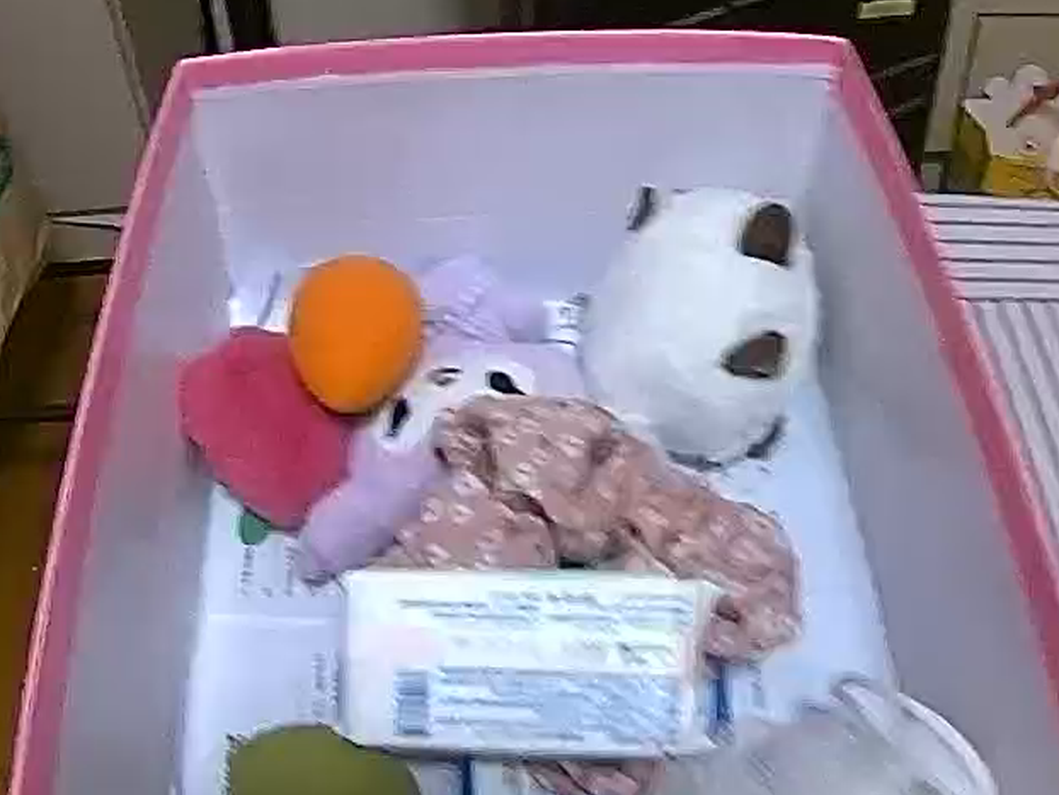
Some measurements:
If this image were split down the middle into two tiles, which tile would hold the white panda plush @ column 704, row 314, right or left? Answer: Right
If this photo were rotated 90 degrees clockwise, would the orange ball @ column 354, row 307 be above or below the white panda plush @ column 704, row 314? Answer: Above
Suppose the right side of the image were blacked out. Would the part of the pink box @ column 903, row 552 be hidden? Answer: Yes
